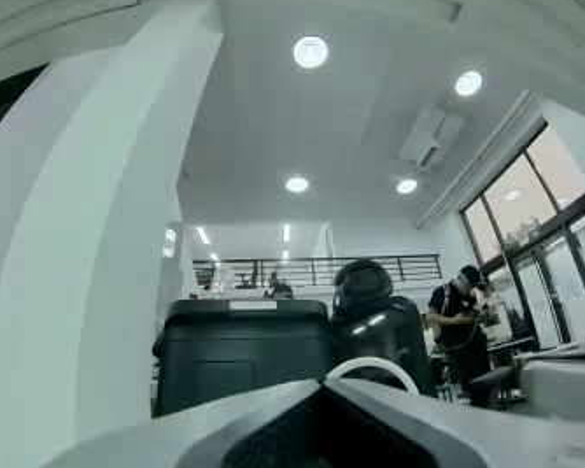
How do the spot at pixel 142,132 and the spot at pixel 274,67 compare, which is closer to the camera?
The spot at pixel 142,132.

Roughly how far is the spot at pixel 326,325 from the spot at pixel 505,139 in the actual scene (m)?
Approximately 6.9 metres.

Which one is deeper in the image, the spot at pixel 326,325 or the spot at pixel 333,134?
The spot at pixel 333,134.

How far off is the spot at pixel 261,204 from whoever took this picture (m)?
Approximately 7.5 metres.

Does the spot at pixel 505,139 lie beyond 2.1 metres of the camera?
Yes.

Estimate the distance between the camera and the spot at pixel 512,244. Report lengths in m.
Approximately 5.4 metres.

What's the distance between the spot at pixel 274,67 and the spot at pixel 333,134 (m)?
Approximately 2.0 metres.

